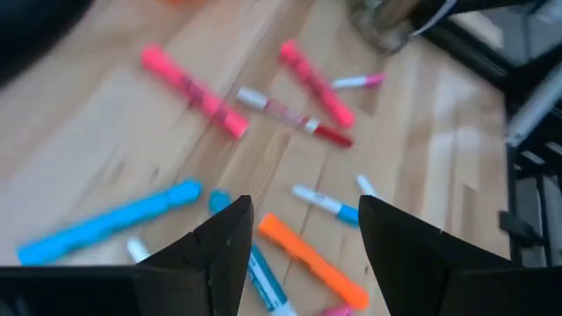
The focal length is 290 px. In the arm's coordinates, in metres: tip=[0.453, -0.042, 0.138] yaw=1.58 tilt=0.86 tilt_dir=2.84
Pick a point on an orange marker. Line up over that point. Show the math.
Orange marker: pixel (272, 227)
Where the gripper would land: (235, 258)
Offset right in the image ≈ 0.027 m
Offset up in the image ≈ 0.025 m
Image right, in the arm's axes = (cos(yaw), sin(yaw)) = (cos(1.58), sin(1.58)) = (-0.009, 1.000)
Image up, in the arm's axes = (-sin(yaw), cos(yaw)) = (-1.000, -0.009)
Move = offset right × image right + offset up × image up = 0.027 × (-0.009, 1.000) + 0.025 × (-1.000, -0.009) = (-0.025, 0.027) m
Target = tip + move = (0.453, -0.042) + (-0.025, 0.027) = (0.428, -0.015) m
Distance to move = √((-0.025)² + 0.027²) = 0.037 m
Lined up before the move (within 0.02 m)? 0.037 ≥ 0.02, so no
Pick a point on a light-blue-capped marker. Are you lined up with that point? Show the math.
Light-blue-capped marker: pixel (268, 286)
Where the gripper would land: (235, 258)
Offset right in the image ≈ 0.025 m
Offset up in the image ≈ -0.022 m
Image right, in the arm's axes = (cos(yaw), sin(yaw)) = (cos(1.58), sin(1.58)) = (-0.009, 1.000)
Image up, in the arm's axes = (-sin(yaw), cos(yaw)) = (-1.000, -0.009)
Move = offset right × image right + offset up × image up = 0.025 × (-0.009, 1.000) + (-0.022) × (-1.000, -0.009) = (0.022, 0.025) m
Target = tip + move = (0.453, -0.042) + (0.022, 0.025) = (0.475, -0.017) m
Distance to move = √(0.022² + 0.025²) = 0.033 m
Lined up (within 0.02 m)? 0.033 ≥ 0.02, so no
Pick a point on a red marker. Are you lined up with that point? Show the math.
Red marker: pixel (252, 99)
Where the gripper would land: (235, 258)
Offset right in the image ≈ 0.003 m
Offset up in the image ≈ 0.154 m
Image right, in the arm's axes = (cos(yaw), sin(yaw)) = (cos(1.58), sin(1.58)) = (-0.009, 1.000)
Image up, in the arm's axes = (-sin(yaw), cos(yaw)) = (-1.000, -0.009)
Move = offset right × image right + offset up × image up = 0.003 × (-0.009, 1.000) + 0.154 × (-1.000, -0.009) = (-0.154, 0.002) m
Target = tip + move = (0.453, -0.042) + (-0.154, 0.002) = (0.299, -0.040) m
Distance to move = √((-0.154)² + 0.002²) = 0.154 m
Lined up (within 0.02 m)? 0.154 ≥ 0.02, so no
